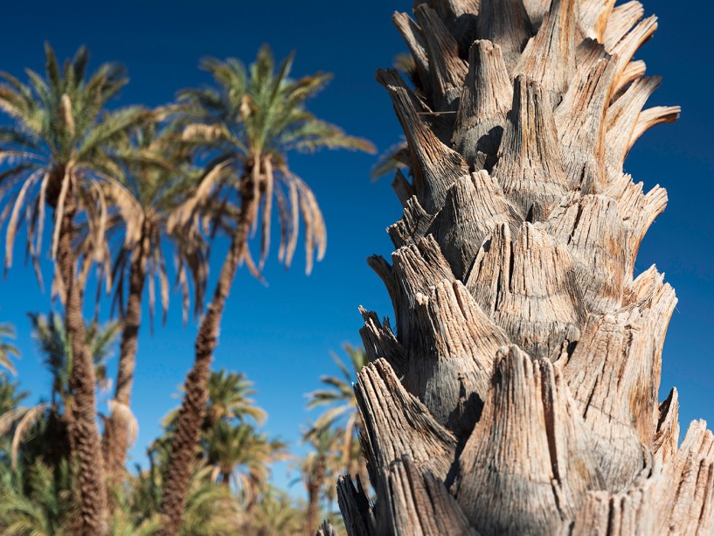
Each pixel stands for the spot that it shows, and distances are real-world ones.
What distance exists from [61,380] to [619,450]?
21625mm

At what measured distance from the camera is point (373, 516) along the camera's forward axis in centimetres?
133

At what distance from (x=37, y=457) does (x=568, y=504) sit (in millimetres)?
20734

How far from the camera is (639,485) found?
3.98 ft

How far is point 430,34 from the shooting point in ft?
7.04

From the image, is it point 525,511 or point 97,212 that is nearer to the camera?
point 525,511

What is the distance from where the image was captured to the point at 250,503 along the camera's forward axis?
103 feet

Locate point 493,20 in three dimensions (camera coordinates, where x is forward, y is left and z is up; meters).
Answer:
(2.08, -0.46, 0.83)

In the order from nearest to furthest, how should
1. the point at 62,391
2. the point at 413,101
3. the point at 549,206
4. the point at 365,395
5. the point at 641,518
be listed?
the point at 641,518, the point at 365,395, the point at 549,206, the point at 413,101, the point at 62,391

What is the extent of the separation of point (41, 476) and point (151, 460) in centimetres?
323

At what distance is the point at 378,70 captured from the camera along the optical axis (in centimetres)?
232

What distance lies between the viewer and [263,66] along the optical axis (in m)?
18.5

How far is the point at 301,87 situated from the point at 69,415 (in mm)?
11686

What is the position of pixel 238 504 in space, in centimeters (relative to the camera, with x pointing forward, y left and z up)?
(2539, 489, -970)

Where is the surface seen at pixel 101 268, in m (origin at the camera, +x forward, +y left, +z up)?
(20.51, 8.54, 0.00)

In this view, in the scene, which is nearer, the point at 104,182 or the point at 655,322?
the point at 655,322

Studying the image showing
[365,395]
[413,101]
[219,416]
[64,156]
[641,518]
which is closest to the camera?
[641,518]

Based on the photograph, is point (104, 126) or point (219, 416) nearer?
point (104, 126)

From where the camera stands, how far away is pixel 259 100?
17911mm

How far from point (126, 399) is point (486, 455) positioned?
19.7 metres

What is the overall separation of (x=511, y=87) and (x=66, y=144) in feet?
53.8

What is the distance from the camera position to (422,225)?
178 centimetres

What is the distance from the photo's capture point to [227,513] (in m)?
21.6
